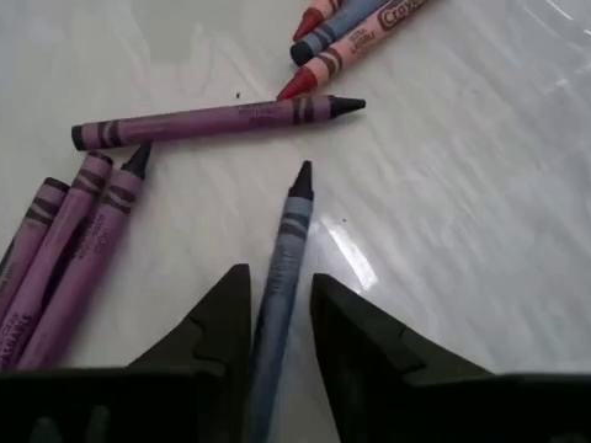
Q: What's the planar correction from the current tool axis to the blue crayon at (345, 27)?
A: 1.8 cm to the right and 6.9 cm up
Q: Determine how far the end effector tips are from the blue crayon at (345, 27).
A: 8.1 cm
